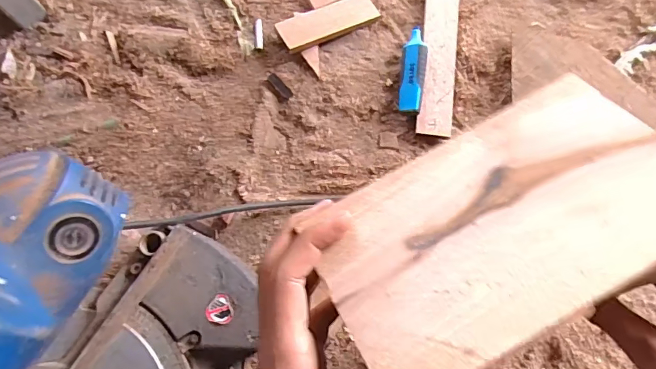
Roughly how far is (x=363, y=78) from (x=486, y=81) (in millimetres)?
138

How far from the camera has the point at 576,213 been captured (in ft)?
0.727

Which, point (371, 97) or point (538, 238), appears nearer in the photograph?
point (538, 238)

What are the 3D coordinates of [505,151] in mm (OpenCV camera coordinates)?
(99, -18, 252)

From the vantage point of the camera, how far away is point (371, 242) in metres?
0.240

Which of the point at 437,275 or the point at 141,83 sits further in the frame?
the point at 141,83

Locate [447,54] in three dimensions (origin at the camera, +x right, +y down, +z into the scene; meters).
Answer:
(0.132, -0.143, 0.497)

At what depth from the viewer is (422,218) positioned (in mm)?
242

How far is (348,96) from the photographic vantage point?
48.9cm

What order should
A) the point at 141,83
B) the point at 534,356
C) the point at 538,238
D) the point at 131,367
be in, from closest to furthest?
the point at 538,238, the point at 131,367, the point at 534,356, the point at 141,83

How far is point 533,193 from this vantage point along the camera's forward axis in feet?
0.766

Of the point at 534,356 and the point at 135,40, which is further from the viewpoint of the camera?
the point at 135,40

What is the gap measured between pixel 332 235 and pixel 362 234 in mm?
17

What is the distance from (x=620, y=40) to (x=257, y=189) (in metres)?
0.448

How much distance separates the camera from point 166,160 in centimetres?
47.2

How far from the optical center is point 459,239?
0.750 ft

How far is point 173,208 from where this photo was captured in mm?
460

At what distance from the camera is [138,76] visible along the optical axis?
501 mm

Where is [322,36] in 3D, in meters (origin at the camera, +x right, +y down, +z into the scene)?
(-0.007, -0.162, 0.493)

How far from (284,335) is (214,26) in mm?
407

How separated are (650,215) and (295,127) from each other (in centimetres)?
33.8

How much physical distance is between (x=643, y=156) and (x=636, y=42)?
37.9 cm

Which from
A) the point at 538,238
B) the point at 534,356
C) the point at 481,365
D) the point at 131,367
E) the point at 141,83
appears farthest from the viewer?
the point at 141,83
